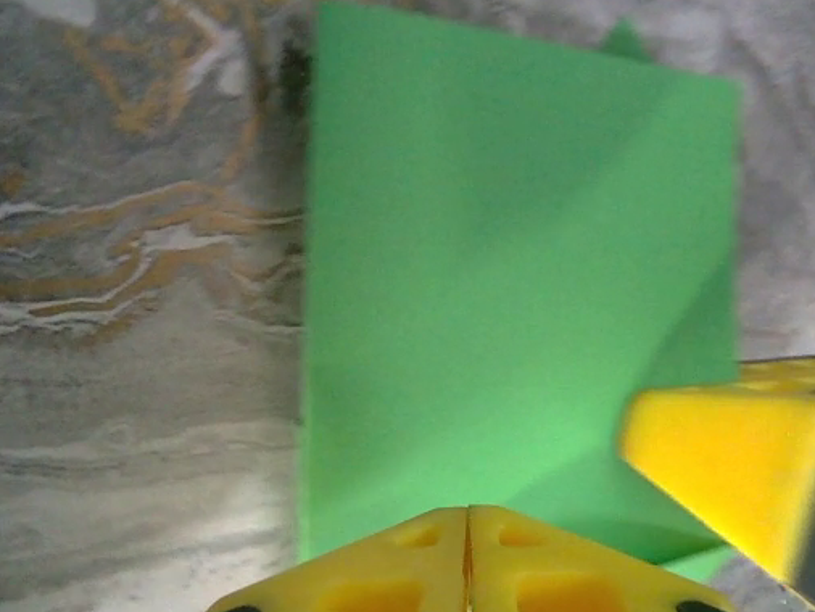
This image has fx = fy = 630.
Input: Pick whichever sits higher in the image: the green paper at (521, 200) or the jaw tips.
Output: The green paper at (521, 200)
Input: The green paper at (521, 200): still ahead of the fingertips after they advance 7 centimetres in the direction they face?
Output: Nope
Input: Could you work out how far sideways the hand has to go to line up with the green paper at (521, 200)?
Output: 1.0 centimetres to the right
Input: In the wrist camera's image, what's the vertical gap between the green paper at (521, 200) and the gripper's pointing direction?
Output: 4.0 centimetres up
